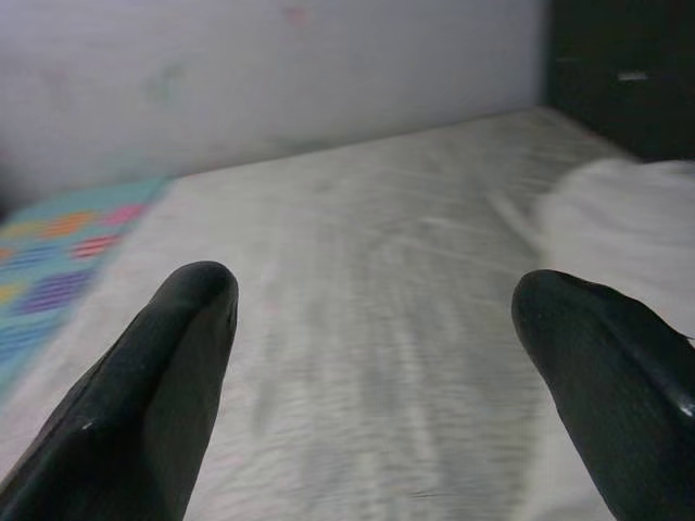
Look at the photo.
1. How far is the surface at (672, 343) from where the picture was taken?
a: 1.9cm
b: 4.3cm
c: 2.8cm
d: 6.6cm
d
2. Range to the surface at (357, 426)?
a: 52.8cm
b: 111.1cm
a
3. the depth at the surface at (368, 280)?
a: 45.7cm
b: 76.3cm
b
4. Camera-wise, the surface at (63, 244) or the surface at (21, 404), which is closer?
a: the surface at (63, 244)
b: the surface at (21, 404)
b
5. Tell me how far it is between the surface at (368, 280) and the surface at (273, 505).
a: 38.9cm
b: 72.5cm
a
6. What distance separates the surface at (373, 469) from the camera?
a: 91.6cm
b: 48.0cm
b
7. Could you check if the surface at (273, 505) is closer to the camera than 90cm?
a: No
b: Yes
b
